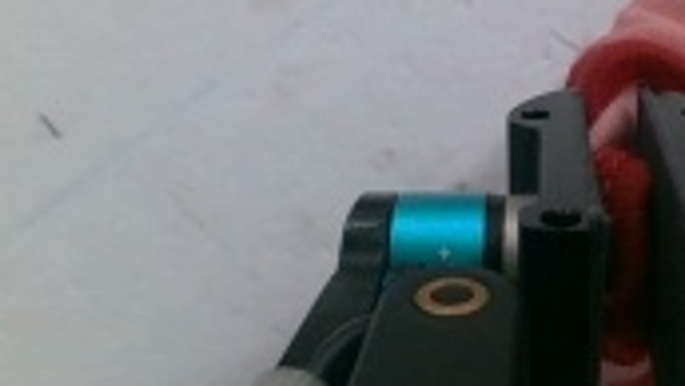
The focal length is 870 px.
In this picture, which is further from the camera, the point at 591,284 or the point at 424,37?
the point at 424,37

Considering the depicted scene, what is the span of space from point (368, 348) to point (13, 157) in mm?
93

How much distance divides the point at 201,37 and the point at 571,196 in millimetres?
87

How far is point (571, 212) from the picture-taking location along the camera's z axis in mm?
79

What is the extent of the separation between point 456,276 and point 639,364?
0.03 metres

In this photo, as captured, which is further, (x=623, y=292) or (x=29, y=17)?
(x=29, y=17)

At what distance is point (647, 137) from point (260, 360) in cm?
5.9

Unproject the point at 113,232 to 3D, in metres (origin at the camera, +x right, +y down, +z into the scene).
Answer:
(-0.032, 0.006, 0.135)

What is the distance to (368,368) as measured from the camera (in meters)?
0.07

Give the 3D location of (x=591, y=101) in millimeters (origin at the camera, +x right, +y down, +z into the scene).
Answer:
(35, -13, 116)

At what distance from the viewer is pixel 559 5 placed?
5.70 inches

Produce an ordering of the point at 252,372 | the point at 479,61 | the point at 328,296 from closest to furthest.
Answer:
1. the point at 328,296
2. the point at 252,372
3. the point at 479,61

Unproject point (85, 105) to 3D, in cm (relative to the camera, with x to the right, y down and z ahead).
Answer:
(-3.9, -1.4, 14.7)

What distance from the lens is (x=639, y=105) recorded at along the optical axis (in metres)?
0.11

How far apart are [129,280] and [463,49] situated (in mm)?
62

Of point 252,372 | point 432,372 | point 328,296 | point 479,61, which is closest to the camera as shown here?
point 432,372

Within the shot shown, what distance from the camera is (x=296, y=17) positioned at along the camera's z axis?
15.1 cm

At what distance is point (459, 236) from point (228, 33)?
7.9 cm

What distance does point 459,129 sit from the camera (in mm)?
135

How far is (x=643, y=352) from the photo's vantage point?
9.4 cm

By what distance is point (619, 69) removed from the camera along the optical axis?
11.7 centimetres

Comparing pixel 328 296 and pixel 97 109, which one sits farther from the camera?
pixel 97 109

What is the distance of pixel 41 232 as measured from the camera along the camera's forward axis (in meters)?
0.14
